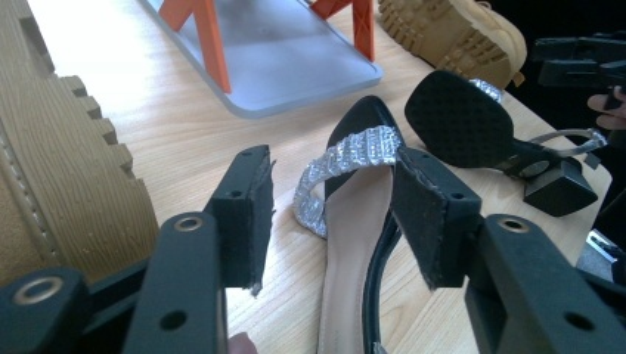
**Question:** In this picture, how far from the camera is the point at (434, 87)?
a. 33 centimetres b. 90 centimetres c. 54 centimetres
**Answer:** a.

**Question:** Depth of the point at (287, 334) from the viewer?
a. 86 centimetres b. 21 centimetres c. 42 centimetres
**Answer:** b.

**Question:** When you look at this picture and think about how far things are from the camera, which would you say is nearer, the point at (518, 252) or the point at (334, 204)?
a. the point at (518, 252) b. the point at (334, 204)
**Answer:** a.

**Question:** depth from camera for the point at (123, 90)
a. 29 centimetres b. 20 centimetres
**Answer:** a.

